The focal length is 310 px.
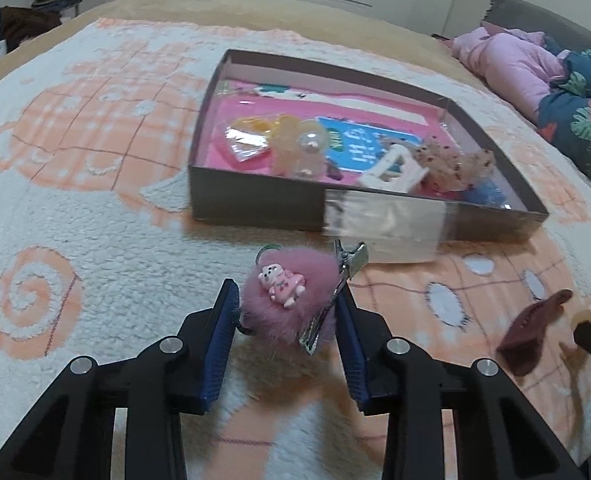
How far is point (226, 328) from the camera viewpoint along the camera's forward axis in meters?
0.094

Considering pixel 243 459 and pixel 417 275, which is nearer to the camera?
pixel 243 459

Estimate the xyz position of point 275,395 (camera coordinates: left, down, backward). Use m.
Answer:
(0.007, 0.064, -0.114)

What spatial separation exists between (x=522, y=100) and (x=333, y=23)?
0.661 metres

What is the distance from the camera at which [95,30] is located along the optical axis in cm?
40.0

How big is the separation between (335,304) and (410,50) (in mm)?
1006

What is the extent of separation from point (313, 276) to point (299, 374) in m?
0.052

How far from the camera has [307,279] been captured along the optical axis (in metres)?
0.097

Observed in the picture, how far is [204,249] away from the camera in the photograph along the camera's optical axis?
0.518ft

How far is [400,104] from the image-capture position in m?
0.353

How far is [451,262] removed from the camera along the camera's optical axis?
0.633 ft

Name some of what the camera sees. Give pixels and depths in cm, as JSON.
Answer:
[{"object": "pink fluffy hair clip", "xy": [291, 296], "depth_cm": 9.1}, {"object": "shallow brown box", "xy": [254, 202], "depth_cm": 16.4}]

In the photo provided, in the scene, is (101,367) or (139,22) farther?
(139,22)

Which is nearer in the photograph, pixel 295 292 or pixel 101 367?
pixel 101 367

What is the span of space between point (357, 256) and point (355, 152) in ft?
0.544

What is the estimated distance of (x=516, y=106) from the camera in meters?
0.694

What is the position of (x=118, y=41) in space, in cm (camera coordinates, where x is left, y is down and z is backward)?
(29.1, -32.2, -36.2)

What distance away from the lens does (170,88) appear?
27.1cm
